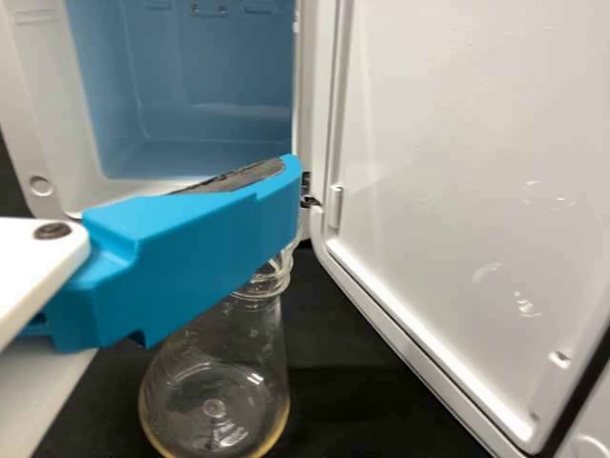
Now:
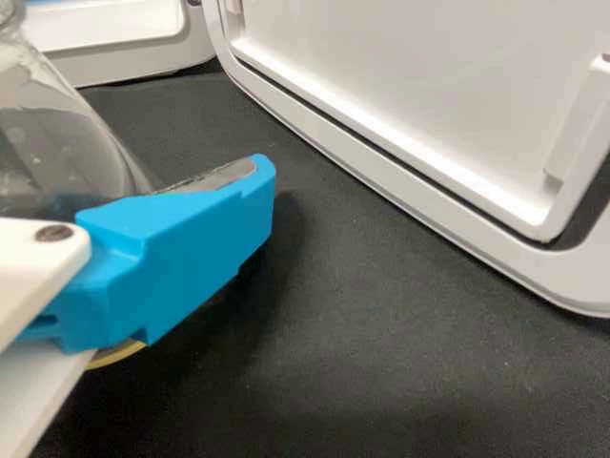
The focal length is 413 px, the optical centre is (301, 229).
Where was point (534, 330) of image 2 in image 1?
out of view
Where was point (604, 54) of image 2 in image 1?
[559, 352]
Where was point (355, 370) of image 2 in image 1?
out of view
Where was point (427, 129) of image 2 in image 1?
[458, 349]
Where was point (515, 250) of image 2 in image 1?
[511, 453]
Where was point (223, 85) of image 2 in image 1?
[312, 259]
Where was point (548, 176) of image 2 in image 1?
[532, 409]
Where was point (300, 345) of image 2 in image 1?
out of view
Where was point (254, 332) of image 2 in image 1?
out of view
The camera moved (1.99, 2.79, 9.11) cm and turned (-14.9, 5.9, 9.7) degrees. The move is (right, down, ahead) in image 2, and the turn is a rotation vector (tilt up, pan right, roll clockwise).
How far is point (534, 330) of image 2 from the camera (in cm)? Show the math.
In image 1: out of view, so can't triangulate
Depth by eye ≈ 14.6 cm
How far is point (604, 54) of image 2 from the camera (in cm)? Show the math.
In image 1: (559, 352)
Lens distortion: small
Without the rotation = (559, 352) rotated by (14.9, -5.9, -9.7) degrees = (504, 200)
Parallax in y = 200 − 54 = 146 px
Pixels from centre = 200 − 229 = -29 px
Depth = (focal length × move down − pixels from centre × move ahead) / parallax = (413 × 2.79 − (-29) × 9.11) / 146 = (1152.27 − (-264.19)) / 146 = 1416.46 / 146 = 9.7 cm
